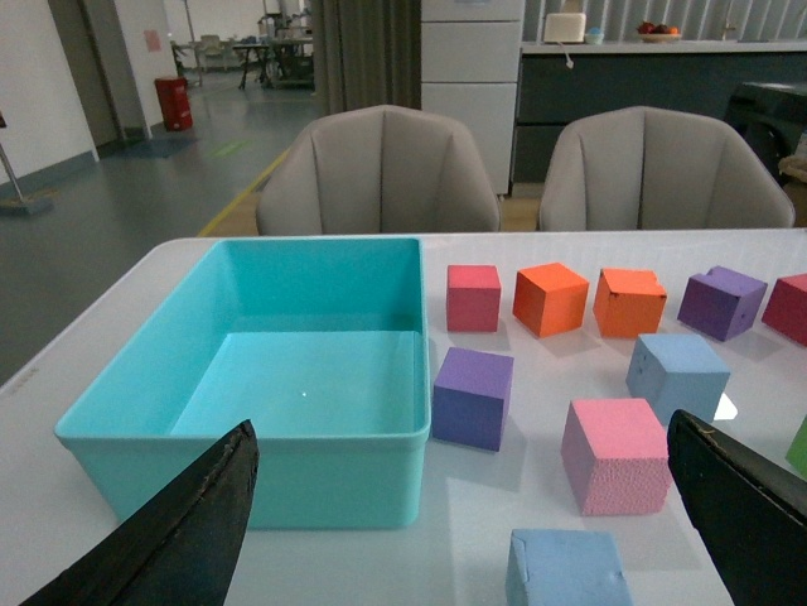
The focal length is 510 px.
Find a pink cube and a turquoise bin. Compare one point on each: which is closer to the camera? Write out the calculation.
Pink cube: pixel (614, 438), depth ≈ 34.7 cm
Turquoise bin: pixel (295, 335), depth ≈ 58.1 cm
Compare the depths: 34.7 < 58.1
Answer: pink cube
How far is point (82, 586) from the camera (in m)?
0.061
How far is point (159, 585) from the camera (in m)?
0.067
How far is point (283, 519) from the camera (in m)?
0.348
